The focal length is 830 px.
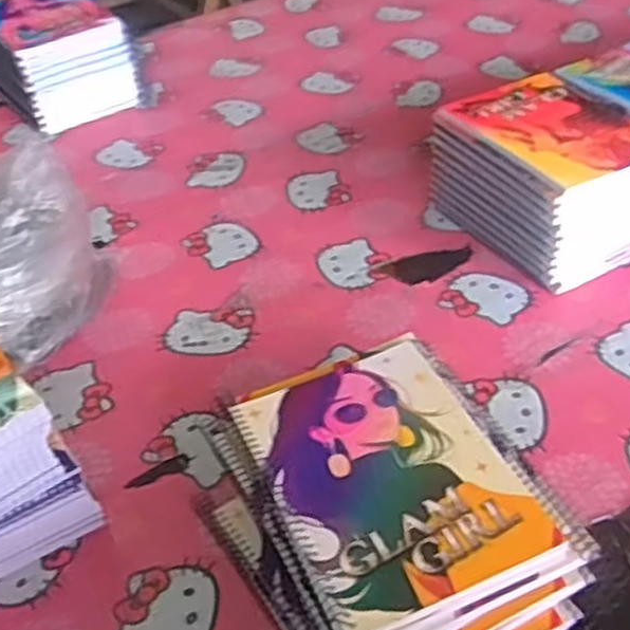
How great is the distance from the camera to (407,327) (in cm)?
78.4

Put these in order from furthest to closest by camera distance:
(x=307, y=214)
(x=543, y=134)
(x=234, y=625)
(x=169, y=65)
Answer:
(x=169, y=65), (x=307, y=214), (x=543, y=134), (x=234, y=625)

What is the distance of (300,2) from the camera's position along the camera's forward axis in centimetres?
149.6

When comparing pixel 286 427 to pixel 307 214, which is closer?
pixel 286 427

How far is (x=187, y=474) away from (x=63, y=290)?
223 millimetres

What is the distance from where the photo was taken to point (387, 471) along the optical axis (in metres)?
0.547

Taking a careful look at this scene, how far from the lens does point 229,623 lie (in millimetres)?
570

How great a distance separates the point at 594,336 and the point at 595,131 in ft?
0.699

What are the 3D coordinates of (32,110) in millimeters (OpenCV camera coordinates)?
(-386, -279, 1136)

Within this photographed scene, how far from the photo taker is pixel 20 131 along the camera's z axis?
1171 mm

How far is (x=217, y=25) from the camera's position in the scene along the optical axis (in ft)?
4.711

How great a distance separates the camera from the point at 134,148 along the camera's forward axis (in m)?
1.109

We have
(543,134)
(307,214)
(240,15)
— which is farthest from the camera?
(240,15)

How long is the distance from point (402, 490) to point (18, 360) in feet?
1.281

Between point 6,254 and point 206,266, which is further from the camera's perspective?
point 206,266

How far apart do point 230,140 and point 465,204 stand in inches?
14.73

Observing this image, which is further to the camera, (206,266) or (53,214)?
(206,266)

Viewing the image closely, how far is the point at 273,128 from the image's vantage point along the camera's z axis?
112.8cm

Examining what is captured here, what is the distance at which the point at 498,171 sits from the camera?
0.816 metres

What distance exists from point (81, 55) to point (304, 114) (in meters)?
0.317

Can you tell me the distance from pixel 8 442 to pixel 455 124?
0.538 m

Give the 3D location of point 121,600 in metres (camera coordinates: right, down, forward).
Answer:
(-0.138, 0.203, 0.593)

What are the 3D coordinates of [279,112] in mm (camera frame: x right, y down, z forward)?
(-50, -283, 1163)
